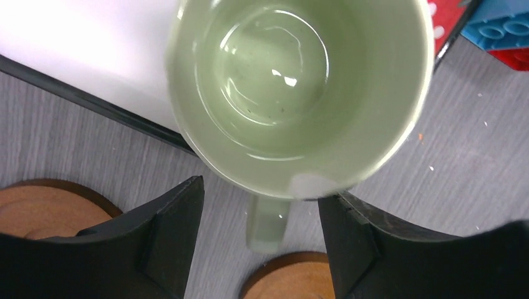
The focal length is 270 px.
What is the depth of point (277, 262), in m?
0.215
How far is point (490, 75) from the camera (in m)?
0.187
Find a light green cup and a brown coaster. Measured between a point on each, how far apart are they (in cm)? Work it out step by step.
Light green cup: pixel (300, 74), depth ≈ 15.2 cm
Brown coaster: pixel (292, 277), depth ≈ 21.4 cm
Difference across the image ≈ 14.4 cm
Depth difference = 21.4 - 15.2 = 6.2 cm
Straight-line distance = √(difference across the image² + depth difference²) = √(14.4² + 6.2²) = 15.7 cm
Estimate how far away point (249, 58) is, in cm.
15.0
